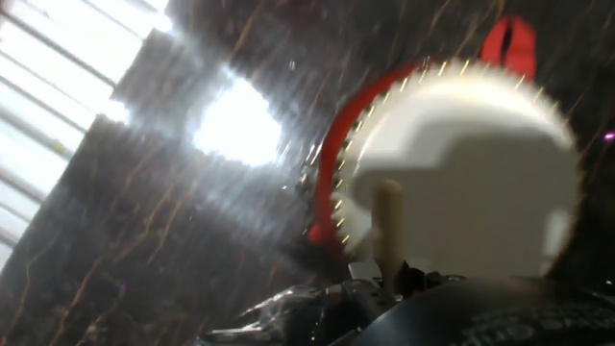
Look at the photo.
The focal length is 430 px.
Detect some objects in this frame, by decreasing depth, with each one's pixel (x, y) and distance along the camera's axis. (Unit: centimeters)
red ribbon: [519, 59]; 37.7 cm
red ribbon: [323, 234]; 31.6 cm

